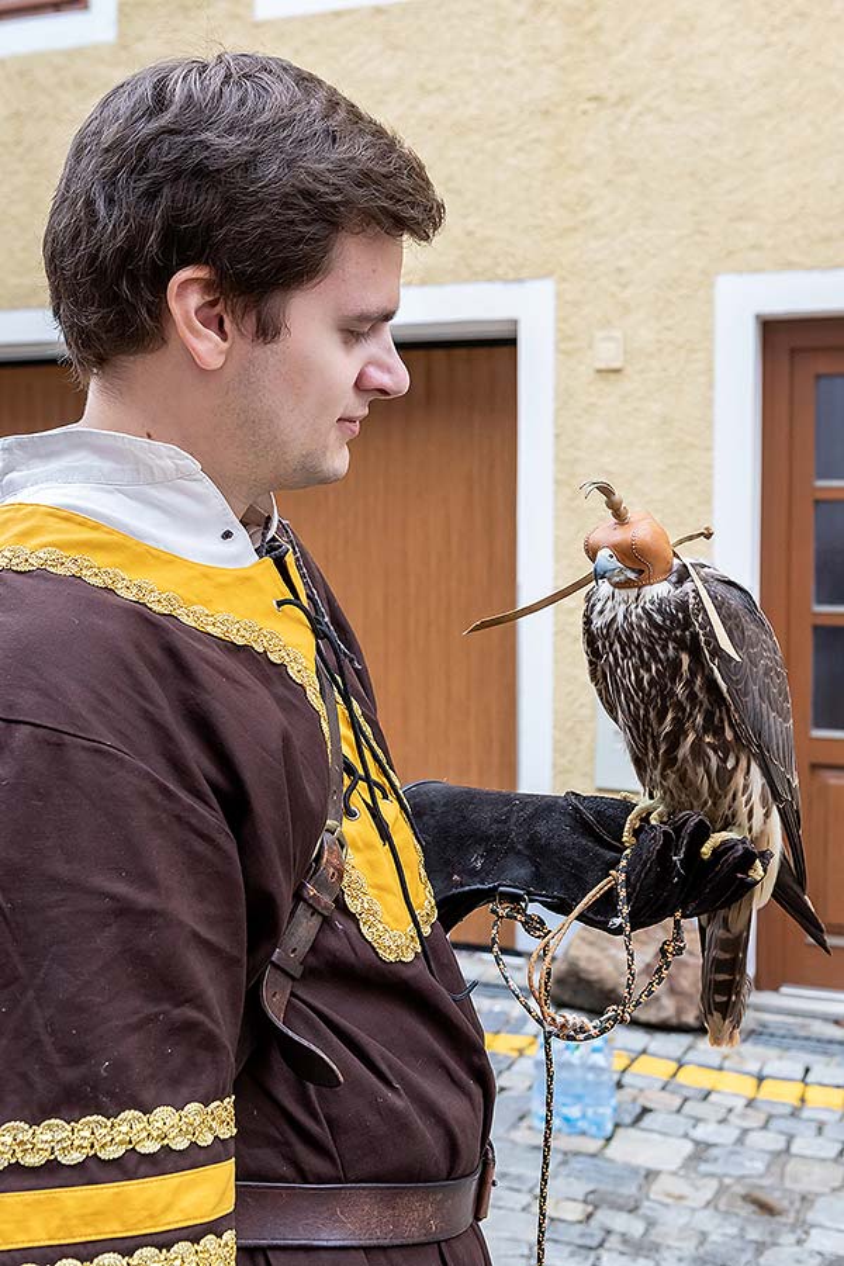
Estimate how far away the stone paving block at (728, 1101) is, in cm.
430.5
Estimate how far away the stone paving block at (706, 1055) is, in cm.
467.6
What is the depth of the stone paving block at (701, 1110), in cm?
421.1
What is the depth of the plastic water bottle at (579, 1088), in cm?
408.6
